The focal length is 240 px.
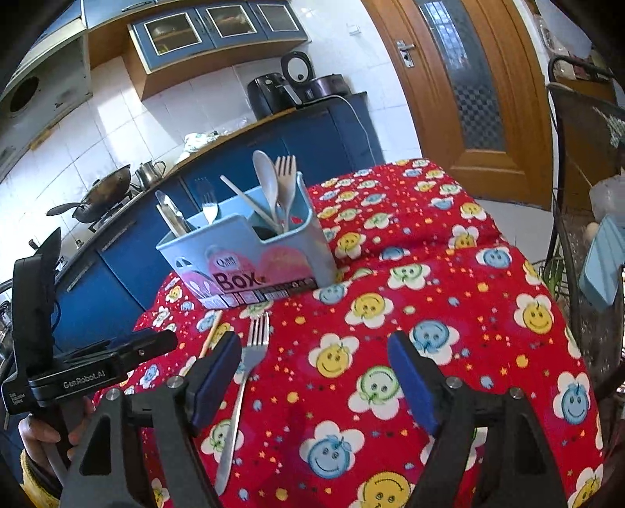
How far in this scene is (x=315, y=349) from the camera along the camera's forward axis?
18.6 cm

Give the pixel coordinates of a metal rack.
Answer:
[572,287]

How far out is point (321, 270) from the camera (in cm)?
24.6

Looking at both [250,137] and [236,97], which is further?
[236,97]

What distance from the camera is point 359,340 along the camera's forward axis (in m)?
0.176

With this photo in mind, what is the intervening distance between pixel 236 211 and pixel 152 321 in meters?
0.257

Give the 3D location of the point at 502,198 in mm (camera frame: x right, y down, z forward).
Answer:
(1141, -438, 1058)

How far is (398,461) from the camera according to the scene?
9.7 cm

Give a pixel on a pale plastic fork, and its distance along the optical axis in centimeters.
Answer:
[284, 184], 23.8 centimeters

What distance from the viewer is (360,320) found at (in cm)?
19.1

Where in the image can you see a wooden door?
(468, 78)

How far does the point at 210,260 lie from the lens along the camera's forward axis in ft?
0.786

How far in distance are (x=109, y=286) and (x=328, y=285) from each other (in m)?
0.763

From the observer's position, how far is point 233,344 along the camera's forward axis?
0.105 metres

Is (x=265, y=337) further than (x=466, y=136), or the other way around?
(x=466, y=136)

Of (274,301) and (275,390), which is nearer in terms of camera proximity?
(275,390)

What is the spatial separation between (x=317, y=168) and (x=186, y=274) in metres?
1.007

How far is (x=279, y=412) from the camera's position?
152mm

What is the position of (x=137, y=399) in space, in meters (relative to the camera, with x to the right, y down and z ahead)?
(-0.065, 0.048, 0.061)

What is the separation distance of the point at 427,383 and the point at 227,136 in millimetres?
928

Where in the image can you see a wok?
[101, 195]
